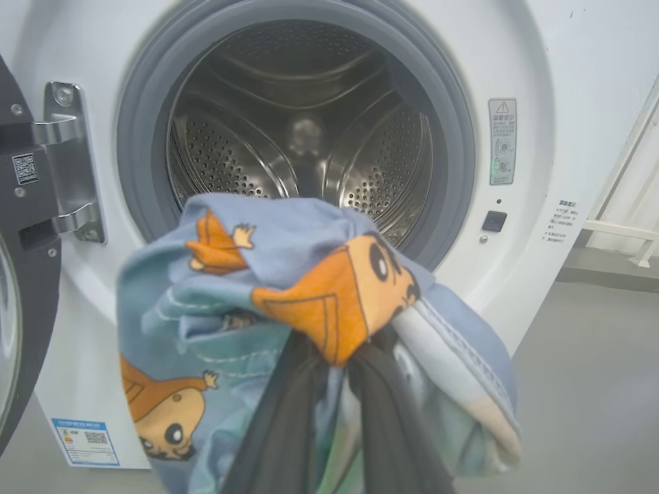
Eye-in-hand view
the depth at the spot at (575, 310)? Tell me briefly.
Looks like 42.1 inches.
Need depth of the spot at (51, 258) from the camera. Tell me briefly.
The spot at (51, 258) sits about 10.0 inches away.
Is the spot at (384, 42) less than 6 inches away from where the picture was taken? (yes/no)
no
Estimate how far from the lens the spot at (23, 55) is. Tell me briefly.
I'd say 8.6 inches.
Is the spot at (139, 228) more than 20 inches from where the picture was taken? (yes/no)
no
